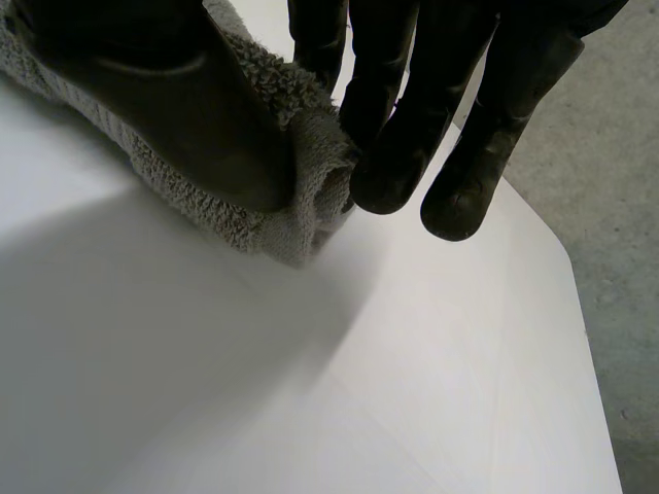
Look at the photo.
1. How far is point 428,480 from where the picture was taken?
Seen from the camera, point 428,480 lies at a depth of 6.1 inches.
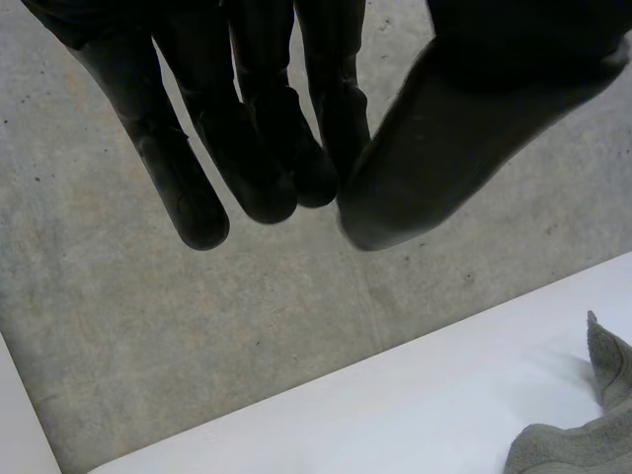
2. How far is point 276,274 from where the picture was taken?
Seen from the camera, point 276,274 lies at a depth of 26.7 inches.
